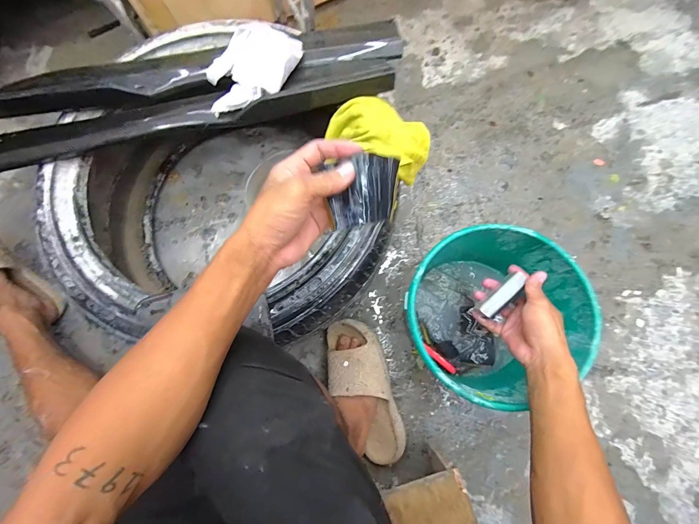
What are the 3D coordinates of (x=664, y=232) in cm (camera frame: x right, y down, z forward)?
(79.1, -7.5, 78.3)

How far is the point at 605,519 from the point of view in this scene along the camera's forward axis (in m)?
0.303

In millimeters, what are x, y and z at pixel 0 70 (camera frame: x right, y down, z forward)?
(-1150, -631, 1030)

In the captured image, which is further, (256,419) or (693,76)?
(693,76)

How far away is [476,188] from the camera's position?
0.808 m

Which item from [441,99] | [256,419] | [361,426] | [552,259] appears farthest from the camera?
[441,99]

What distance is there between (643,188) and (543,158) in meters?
0.261

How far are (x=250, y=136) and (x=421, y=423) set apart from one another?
85.9 centimetres

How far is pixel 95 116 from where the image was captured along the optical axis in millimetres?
624

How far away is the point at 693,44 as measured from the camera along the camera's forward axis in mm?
919

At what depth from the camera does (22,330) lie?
2.116 feet

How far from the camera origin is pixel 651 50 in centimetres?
91.1

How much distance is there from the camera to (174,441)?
24.7 cm

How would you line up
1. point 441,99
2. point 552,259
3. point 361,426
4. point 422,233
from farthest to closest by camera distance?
point 441,99 > point 422,233 > point 361,426 > point 552,259

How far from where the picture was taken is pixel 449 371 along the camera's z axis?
61.3 centimetres

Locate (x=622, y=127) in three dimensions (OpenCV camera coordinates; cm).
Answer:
(74.4, -36.5, 84.9)

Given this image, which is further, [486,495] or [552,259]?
[486,495]

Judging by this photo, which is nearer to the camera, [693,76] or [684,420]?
[684,420]

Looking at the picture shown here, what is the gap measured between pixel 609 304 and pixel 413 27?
922 millimetres

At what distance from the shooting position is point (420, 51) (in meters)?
0.918

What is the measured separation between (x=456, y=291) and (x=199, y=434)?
529mm

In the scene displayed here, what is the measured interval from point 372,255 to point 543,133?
26.10 inches

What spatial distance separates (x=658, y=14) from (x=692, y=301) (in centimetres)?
86.6
